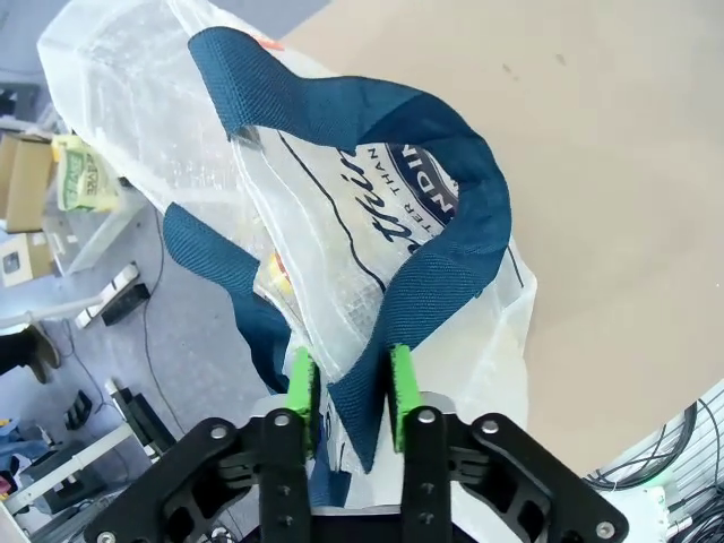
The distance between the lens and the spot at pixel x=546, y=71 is 343 mm.
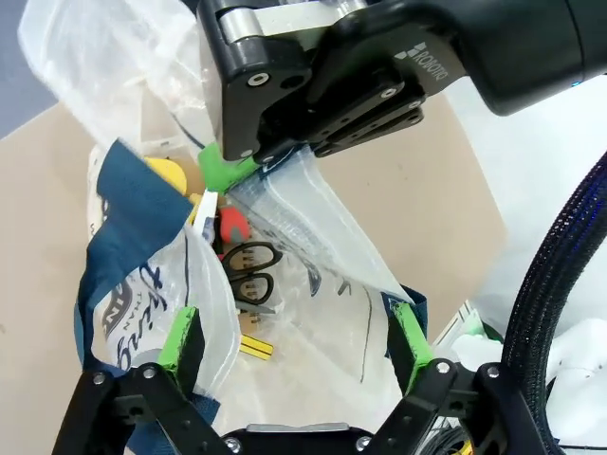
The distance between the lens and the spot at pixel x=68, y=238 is 331 mm.
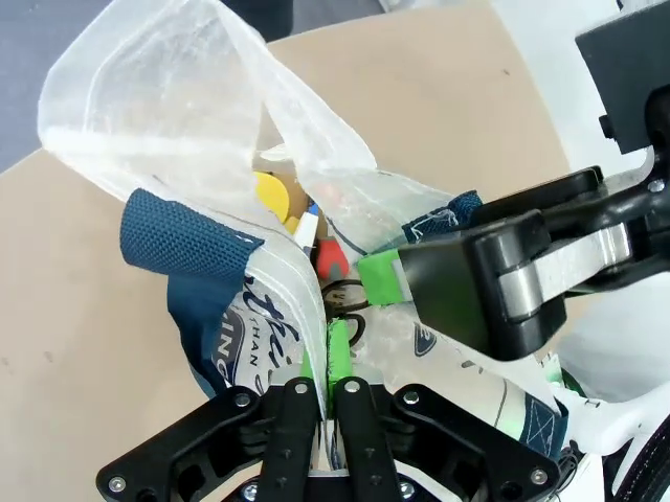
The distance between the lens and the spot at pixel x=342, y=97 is 446 mm.
